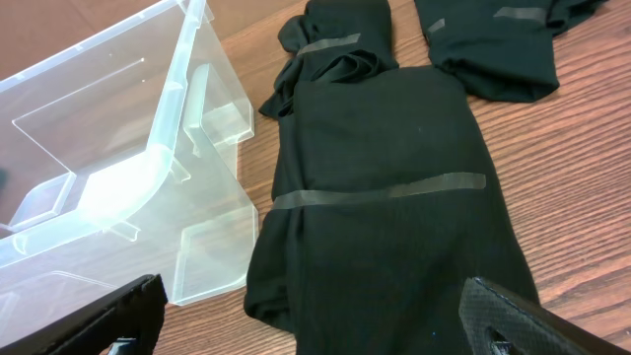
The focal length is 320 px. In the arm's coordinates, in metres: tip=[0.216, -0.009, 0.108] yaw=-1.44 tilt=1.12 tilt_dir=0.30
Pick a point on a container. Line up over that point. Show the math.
Container: at (125, 113)
Where the gripper would land: (372, 350)
Error right in the image ≈ -0.281 m
Error up in the image ≈ 0.278 m
Image right, in the arm's axes = (cos(yaw), sin(yaw)) = (cos(-1.44), sin(-1.44)) = (0.130, -0.991)
Image up, in the arm's axes = (-sin(yaw), cos(yaw)) = (0.991, 0.130)
Move = error right × image right + error up × image up = -0.281 × (0.130, -0.991) + 0.278 × (0.991, 0.130) = (0.239, 0.315) m
Goal = tip + move = (0.216, -0.009) + (0.239, 0.315) = (0.455, 0.306) m
Distance to move = √(0.239² + 0.315²) = 0.395 m
Lined up before the move (within 0.02 m)? 0.395 ≥ 0.02, so no
